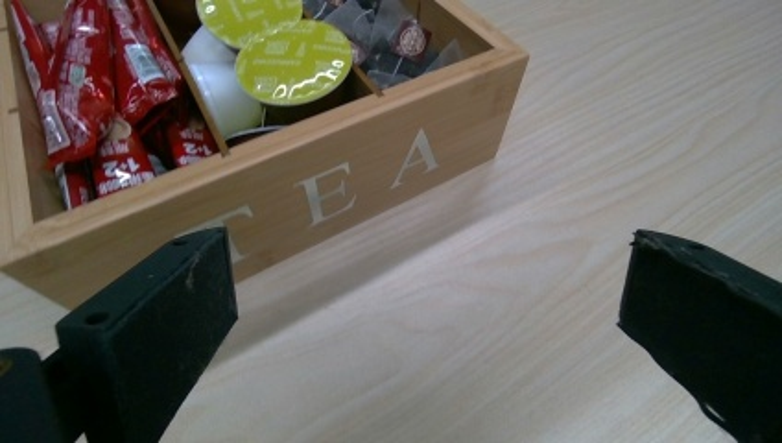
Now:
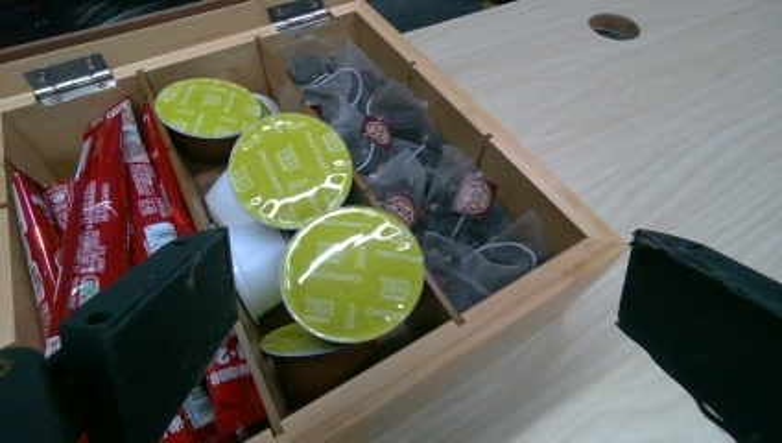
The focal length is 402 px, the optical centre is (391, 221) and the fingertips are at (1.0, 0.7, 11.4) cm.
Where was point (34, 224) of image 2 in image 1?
[30, 35]
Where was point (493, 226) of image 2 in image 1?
[427, 66]
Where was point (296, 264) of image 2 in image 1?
[248, 57]
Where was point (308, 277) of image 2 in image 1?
[258, 64]
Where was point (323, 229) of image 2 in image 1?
[272, 35]
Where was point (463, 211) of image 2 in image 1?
[401, 52]
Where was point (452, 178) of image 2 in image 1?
[392, 26]
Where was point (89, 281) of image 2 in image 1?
[77, 67]
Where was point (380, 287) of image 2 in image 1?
[316, 67]
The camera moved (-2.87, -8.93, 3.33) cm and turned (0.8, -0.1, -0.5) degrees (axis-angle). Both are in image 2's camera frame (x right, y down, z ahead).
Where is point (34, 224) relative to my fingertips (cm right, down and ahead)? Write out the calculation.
In image 1: (30, 35)
Lens distortion: small
With the camera's turn undone = (30, 35) rotated by (-0.8, 0.1, 0.5) degrees = (35, 39)
Shift in y = 39 - 224 = -185 px
Pixels from centre = 39 - 221 = -182 px
Depth = (focal length * move down - pixels from centre * move ahead) / shift = (402 * (-8.93) - (-182) * 3.33) / (-185) = (-3589.86 - (-606.06)) / (-185) = -2983.8 / (-185) = 16.1 cm
Right of the camera: about -14.5 cm
Down from the camera: about 0.1 cm
Offset = (right, down, depth) - fingertips = (-14.5, 0.1, 16.1) - (1.0, 0.7, 11.4) = (-15.5, -0.6, 4.7) cm
Between the fingers? no
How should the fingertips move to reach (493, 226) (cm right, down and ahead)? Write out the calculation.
In image 1: (427, 66)
Lens distortion: small
With the camera's turn undone = (427, 66) rotated by (-0.8, 0.1, 0.5) degrees = (429, 73)
Shift in y = 73 - 226 = -153 px
Pixels from centre = 73 - 221 = -148 px
Depth = (focal length * move down - pixels from centre * move ahead) / shift = (402 * (-8.93) - (-148) * 3.33) / (-153) = (-3589.86 - (-492.84)) / (-153) = -3097.02 / (-153) = 20.2 cm
Right of the camera = (x - centre x) * depth / focal length = (493 - 391) * 20.2 / 402 = 5.1 cm
Down from the camera = (y - centre y) * depth / focal length = (226 - 221) * 20.2 / 402 = 0.3 cm
Offset = (right, down, depth) - fingertips = (5.1, 0.3, 20.2) - (1.0, 0.7, 11.4) = (4.1, -0.4, 8.8) cm
Between the fingers? no
